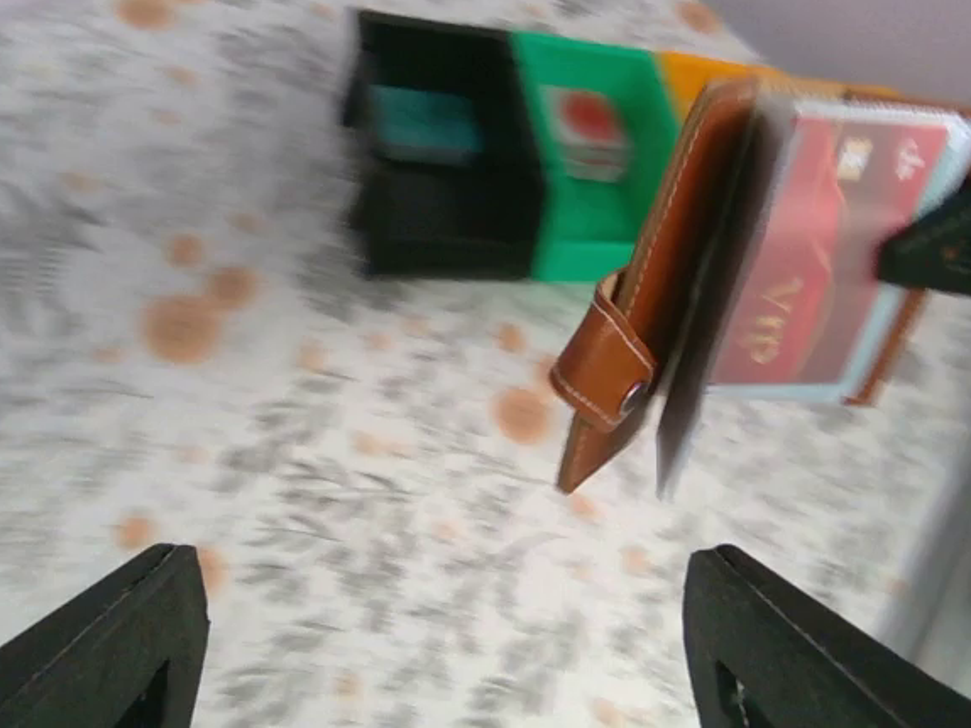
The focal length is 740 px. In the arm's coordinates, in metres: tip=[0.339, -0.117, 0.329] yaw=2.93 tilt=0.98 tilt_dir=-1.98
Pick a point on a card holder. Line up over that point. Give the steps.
Card holder: at (623, 356)
Where the gripper would land: (276, 695)
Error right in the image ≈ 0.054 m
Error up in the image ≈ 0.061 m
Image right, in the arm's axes = (cos(yaw), sin(yaw)) = (cos(2.93), sin(2.93)) = (-0.978, 0.210)
Image up, in the arm's axes = (-sin(yaw), cos(yaw)) = (-0.210, -0.978)
Move = error right × image right + error up × image up = 0.054 × (-0.978, 0.210) + 0.061 × (-0.210, -0.978) = (-0.066, -0.048) m
New position = tip + move = (0.339, -0.117) + (-0.066, -0.048) = (0.273, -0.165) m
Length of the move = √((-0.066)² + (-0.048)²) = 0.082 m
Already lined up (within 0.02 m)? 0.082 ≥ 0.02, so no
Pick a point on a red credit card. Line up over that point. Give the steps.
Red credit card: at (856, 170)
Where the gripper would land: (276, 695)
Error right in the image ≈ 0.129 m
Error up in the image ≈ 0.121 m
Image right, in the arm's axes = (cos(yaw), sin(yaw)) = (cos(2.93), sin(2.93)) = (-0.978, 0.210)
Image up, in the arm's axes = (-sin(yaw), cos(yaw)) = (-0.210, -0.978)
Move = error right × image right + error up × image up = 0.129 × (-0.978, 0.210) + 0.121 × (-0.210, -0.978) = (-0.152, -0.091) m
New position = tip + move = (0.339, -0.117) + (-0.152, -0.091) = (0.187, -0.208) m
Length of the move = √((-0.152)² + (-0.091)²) = 0.177 m
Already lined up (within 0.02 m)? 0.177 ≥ 0.02, so no
